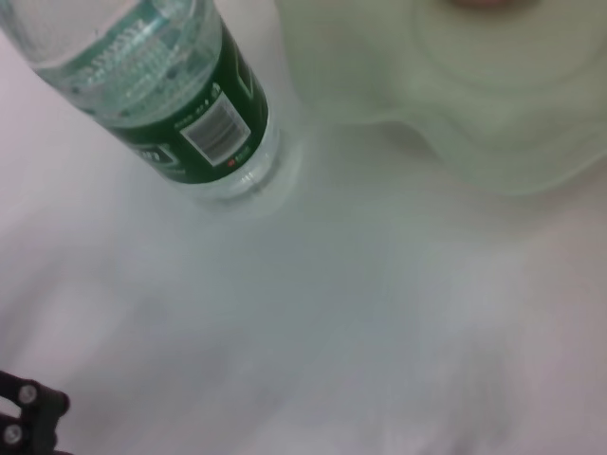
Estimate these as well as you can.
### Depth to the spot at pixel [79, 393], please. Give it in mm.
The depth is 258 millimeters.

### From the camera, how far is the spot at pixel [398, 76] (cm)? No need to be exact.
About 26 centimeters.

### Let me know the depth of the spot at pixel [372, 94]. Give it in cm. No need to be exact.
The spot at pixel [372, 94] sits about 24 centimeters away.

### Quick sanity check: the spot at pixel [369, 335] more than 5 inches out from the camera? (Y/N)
Y

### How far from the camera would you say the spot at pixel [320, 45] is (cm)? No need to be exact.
23 centimeters, roughly.

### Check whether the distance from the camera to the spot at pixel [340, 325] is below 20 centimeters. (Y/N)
N

